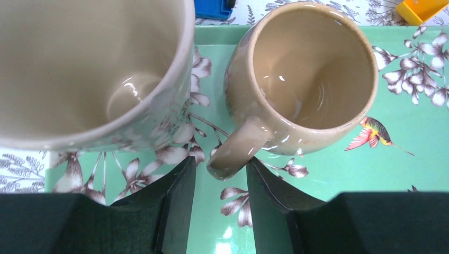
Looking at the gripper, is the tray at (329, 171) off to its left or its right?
right
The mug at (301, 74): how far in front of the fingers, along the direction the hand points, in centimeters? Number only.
6.7
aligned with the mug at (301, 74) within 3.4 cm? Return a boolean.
False
